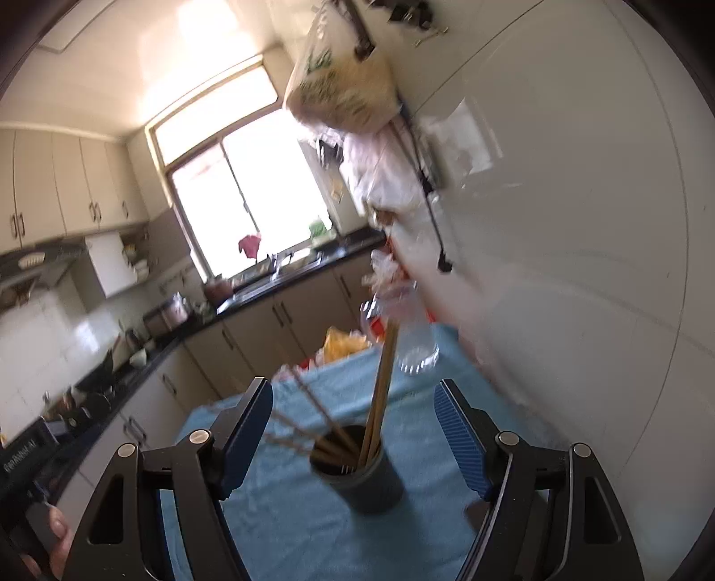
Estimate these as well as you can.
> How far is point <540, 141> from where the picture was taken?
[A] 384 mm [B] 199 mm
B
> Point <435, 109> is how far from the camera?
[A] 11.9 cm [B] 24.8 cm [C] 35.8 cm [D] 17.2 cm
C
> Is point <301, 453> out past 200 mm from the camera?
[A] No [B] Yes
B
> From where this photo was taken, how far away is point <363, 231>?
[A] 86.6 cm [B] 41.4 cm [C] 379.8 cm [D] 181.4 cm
D
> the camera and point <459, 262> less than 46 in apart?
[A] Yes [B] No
A
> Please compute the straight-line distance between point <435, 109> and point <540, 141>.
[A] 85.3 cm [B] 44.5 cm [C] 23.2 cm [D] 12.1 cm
C
